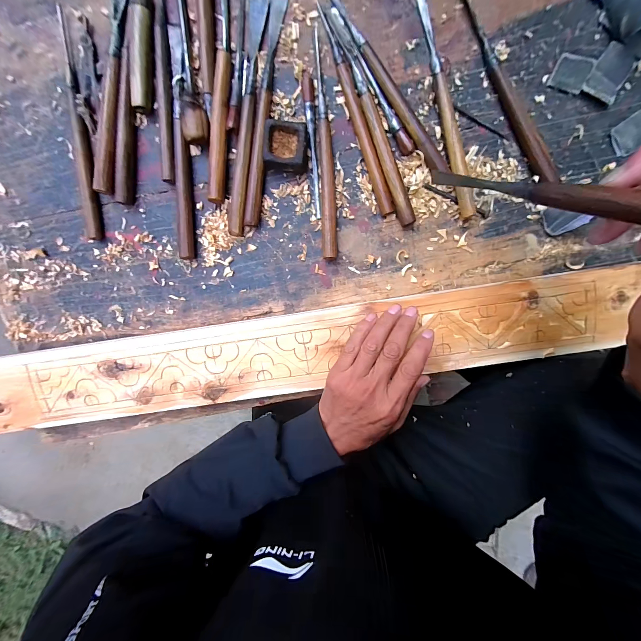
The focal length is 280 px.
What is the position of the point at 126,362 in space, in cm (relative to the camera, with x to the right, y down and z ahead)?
(-24.1, 5.2, 35.0)

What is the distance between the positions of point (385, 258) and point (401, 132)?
143mm

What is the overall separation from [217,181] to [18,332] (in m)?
0.339

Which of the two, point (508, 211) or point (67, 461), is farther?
point (67, 461)

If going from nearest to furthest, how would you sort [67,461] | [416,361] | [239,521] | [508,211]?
[416,361]
[239,521]
[508,211]
[67,461]

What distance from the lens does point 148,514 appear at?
0.281 m

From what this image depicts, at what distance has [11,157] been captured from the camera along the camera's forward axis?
1.127 feet

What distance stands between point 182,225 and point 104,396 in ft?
0.786

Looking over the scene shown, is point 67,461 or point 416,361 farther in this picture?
point 67,461

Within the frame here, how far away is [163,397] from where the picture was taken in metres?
0.363

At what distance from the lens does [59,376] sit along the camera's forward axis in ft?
1.169

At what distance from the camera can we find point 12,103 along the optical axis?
0.335 meters

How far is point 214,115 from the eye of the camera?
32.3 centimetres

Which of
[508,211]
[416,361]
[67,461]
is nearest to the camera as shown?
[416,361]

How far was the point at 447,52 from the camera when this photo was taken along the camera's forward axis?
1.073 feet

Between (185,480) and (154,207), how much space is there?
1.084 ft

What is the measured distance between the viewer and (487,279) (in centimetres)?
36.0

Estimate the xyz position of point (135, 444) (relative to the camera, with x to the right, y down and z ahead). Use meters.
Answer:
(-0.588, 0.397, 0.898)

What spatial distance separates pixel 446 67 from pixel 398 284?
25.4 centimetres

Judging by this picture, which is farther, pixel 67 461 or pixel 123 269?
pixel 67 461

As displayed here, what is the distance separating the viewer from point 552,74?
0.326 meters

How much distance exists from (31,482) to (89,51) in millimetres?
1235

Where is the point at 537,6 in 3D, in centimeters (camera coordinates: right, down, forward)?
(24.6, -35.6, 31.9)
